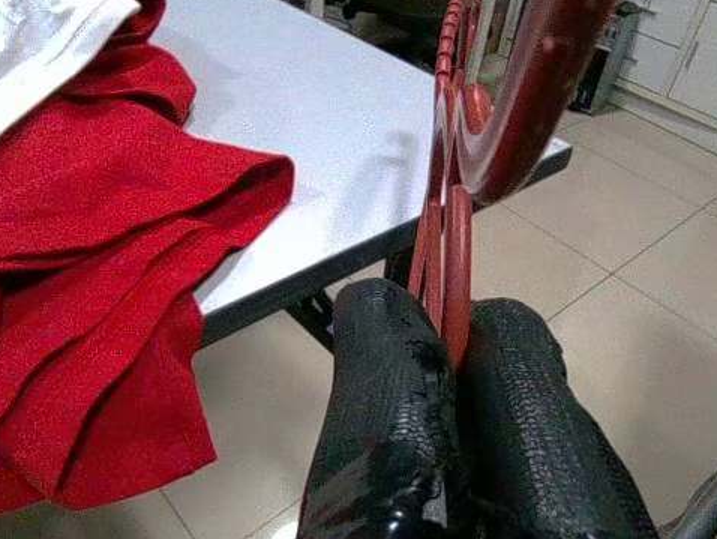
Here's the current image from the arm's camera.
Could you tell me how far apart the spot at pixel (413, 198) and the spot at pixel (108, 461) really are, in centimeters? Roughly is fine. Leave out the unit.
17
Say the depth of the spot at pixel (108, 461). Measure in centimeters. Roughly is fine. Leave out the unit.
18
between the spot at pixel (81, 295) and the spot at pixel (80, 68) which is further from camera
spot at pixel (80, 68)
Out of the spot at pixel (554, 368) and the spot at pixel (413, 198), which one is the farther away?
spot at pixel (413, 198)
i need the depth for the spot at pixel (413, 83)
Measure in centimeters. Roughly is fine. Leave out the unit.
40
